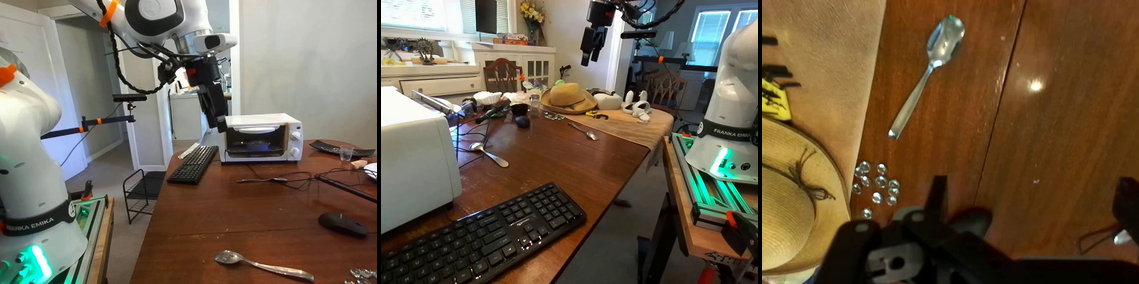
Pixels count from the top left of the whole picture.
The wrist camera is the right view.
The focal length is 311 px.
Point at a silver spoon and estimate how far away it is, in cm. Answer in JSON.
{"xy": [926, 72], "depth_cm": 42.7}
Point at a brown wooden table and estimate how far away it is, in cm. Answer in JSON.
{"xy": [1079, 107], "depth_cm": 43.4}
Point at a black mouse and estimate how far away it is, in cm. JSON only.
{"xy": [973, 220], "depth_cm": 52.8}
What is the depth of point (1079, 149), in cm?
46.8
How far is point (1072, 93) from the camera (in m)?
0.426
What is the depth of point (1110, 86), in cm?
41.5
